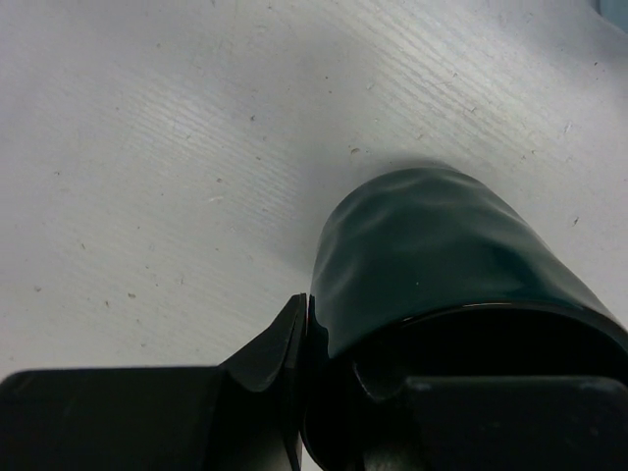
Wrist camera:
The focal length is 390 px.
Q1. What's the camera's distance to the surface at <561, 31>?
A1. 5 in

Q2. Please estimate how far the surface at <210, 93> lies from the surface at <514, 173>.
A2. 5 in

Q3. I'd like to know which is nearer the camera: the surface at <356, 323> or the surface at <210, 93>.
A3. the surface at <356, 323>

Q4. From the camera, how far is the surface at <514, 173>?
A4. 6 in

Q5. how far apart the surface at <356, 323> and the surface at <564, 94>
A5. 5 in

